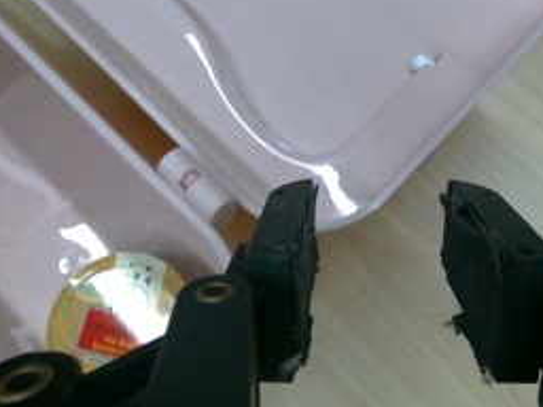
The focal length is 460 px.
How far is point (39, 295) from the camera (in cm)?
23.5
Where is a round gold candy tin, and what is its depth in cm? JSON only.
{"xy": [111, 310], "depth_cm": 20.8}
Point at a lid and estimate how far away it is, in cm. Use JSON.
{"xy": [308, 49], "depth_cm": 16.0}
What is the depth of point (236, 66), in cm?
15.4
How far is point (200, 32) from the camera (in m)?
0.15
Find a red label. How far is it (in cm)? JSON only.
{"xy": [104, 338], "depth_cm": 20.5}
